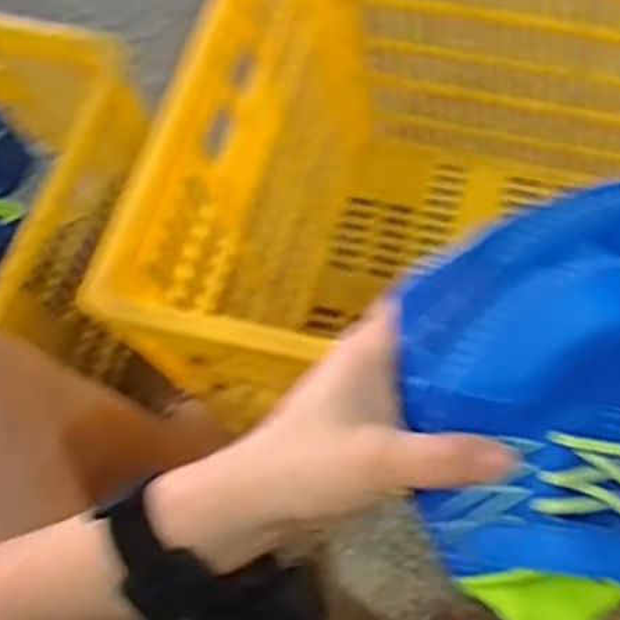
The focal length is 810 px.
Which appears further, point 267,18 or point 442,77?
point 442,77

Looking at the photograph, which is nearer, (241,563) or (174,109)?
(241,563)

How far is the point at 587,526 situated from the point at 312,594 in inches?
5.34

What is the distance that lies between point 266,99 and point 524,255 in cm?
53.3

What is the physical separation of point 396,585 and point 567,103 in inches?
22.93

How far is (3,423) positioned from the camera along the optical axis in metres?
0.593

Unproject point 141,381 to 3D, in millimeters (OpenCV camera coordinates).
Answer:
(-187, 86, 1003)

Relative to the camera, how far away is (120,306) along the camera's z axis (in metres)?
0.579

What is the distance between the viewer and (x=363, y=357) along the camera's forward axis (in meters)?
0.324

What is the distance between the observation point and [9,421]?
59.4 cm

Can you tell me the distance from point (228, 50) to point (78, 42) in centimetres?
26.6

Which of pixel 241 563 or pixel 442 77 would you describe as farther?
pixel 442 77

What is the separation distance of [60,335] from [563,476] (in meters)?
0.633

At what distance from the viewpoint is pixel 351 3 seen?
90.7cm

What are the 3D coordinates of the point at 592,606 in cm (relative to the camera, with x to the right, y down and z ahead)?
(11.9, 12.5, 32.0)

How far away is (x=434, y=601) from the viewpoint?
84.1cm

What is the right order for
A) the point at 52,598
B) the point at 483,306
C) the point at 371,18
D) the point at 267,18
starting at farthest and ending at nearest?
the point at 371,18
the point at 267,18
the point at 52,598
the point at 483,306

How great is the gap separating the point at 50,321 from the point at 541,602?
61.1 cm

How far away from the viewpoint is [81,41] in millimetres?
894

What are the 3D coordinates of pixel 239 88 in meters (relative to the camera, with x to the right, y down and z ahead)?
(-0.054, -0.189, 0.745)

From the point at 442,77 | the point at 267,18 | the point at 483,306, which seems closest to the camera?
the point at 483,306

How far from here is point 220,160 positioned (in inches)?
28.57

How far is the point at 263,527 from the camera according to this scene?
328 millimetres
